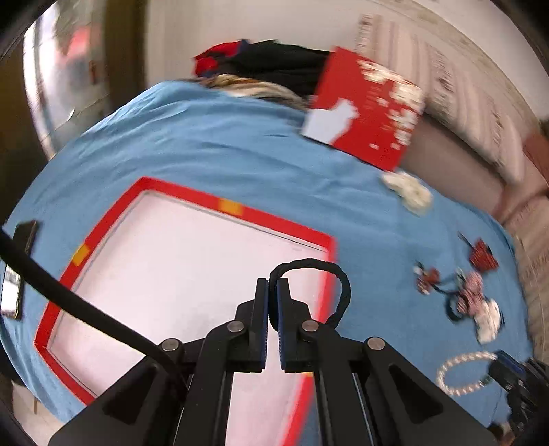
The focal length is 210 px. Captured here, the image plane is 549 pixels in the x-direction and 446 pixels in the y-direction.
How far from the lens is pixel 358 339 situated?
197mm

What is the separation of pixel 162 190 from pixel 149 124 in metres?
0.24

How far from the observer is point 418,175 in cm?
49.3

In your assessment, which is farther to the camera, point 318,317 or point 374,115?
point 374,115

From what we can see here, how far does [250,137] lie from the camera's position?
0.38 meters

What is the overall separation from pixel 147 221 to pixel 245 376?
7.98 inches

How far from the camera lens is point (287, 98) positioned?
0.47m

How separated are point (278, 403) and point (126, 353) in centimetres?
14.5

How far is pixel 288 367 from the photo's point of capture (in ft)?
0.22

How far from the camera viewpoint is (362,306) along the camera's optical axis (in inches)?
8.78

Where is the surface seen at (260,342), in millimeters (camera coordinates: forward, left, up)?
(74, 5, -44)

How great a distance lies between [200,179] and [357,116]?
0.34m

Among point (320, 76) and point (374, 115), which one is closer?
point (374, 115)

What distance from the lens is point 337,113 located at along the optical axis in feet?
1.26

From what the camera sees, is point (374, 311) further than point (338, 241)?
No

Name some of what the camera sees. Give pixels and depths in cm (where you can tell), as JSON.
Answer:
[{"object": "black hair tie", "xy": [338, 285]}, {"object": "red tray", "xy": [237, 209], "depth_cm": 23.8}]

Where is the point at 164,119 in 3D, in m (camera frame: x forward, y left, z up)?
(0.374, 0.239, 0.244)

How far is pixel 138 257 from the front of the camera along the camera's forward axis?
195 millimetres
